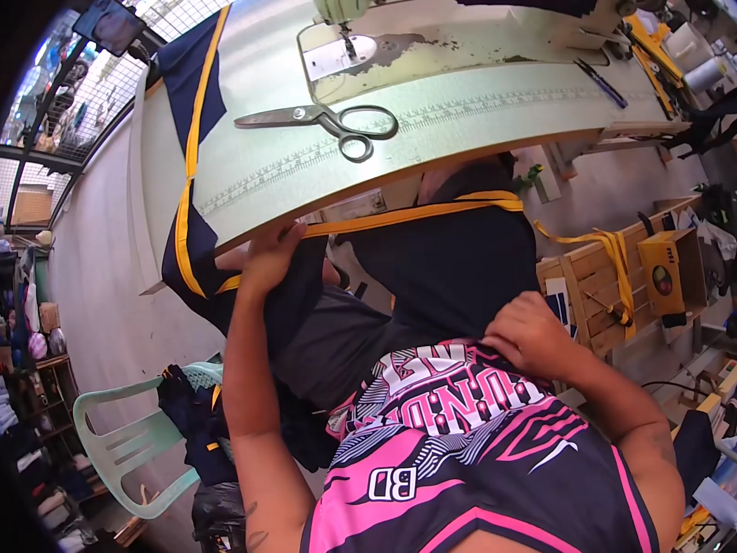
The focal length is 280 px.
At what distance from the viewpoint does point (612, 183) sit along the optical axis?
0.808m

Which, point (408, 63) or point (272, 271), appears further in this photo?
point (272, 271)

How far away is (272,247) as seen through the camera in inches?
14.61

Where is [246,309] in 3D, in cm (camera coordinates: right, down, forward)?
(-16.6, 4.4, 35.7)

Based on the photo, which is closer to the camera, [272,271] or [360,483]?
[360,483]

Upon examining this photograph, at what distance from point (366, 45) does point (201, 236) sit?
0.335m

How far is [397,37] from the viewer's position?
281 mm

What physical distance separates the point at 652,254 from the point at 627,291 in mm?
122

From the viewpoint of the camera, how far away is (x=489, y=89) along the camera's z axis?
26.9 centimetres

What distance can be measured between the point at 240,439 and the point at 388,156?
39.9cm

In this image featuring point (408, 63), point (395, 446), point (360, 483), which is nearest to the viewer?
point (360, 483)

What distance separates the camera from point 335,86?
0.296 m

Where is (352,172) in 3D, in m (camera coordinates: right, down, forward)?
(-0.020, -0.114, 0.299)

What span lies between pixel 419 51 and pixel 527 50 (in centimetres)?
15.9

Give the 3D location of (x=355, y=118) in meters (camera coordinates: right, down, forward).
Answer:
(-0.021, -0.183, 0.292)

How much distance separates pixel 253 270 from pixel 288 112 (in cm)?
20.8

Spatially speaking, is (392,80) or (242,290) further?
(242,290)

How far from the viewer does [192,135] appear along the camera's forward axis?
324mm

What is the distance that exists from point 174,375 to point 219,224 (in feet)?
2.061

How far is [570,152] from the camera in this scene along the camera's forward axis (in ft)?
2.474

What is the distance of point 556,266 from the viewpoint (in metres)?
0.542

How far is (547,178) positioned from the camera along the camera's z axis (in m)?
0.759

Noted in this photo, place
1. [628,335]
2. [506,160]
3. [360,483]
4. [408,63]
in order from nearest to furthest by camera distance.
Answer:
1. [360,483]
2. [408,63]
3. [506,160]
4. [628,335]
